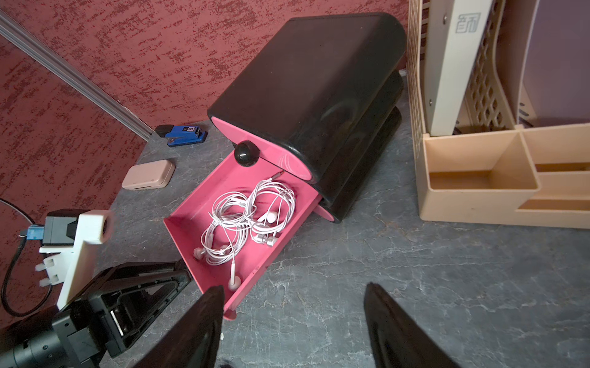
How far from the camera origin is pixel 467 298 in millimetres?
234

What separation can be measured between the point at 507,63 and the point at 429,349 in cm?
28.7

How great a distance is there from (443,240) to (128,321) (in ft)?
1.23

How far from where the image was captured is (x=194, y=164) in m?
0.56

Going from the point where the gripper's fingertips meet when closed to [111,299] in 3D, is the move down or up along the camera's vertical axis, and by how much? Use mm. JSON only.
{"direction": "down", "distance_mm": 61}

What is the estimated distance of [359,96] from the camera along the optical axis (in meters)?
0.23

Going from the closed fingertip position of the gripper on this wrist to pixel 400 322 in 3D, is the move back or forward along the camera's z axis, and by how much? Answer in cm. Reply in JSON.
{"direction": "back", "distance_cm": 2.6}

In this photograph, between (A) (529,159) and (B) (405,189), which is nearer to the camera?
(A) (529,159)

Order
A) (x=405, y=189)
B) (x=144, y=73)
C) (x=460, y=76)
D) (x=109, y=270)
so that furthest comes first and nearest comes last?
1. (x=144, y=73)
2. (x=405, y=189)
3. (x=109, y=270)
4. (x=460, y=76)

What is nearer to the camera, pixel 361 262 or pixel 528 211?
pixel 528 211

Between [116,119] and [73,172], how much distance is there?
0.673 feet

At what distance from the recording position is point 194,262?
277 mm

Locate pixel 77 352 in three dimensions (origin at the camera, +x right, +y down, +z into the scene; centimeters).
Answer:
(-19.3, 14.6, 18.7)

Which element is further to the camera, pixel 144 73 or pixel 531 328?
pixel 144 73

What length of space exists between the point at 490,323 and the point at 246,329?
0.983 ft

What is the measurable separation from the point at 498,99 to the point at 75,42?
86.1 cm

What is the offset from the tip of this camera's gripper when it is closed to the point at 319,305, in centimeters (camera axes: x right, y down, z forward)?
(3.9, 11.3, 19.2)

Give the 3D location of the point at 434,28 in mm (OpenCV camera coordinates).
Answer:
(146, -144, 211)

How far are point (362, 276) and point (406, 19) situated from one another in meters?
0.41

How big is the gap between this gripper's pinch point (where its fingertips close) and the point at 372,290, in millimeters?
36

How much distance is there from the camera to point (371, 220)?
314 millimetres

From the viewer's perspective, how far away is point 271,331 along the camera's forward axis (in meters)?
0.29

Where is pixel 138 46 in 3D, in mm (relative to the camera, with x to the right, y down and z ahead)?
(-367, -300, 498)

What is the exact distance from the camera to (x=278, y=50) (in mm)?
290

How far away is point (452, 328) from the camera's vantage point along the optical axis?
22.7 centimetres

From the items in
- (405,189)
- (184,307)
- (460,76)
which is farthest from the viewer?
(184,307)

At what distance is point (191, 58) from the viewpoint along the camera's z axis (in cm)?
50.2
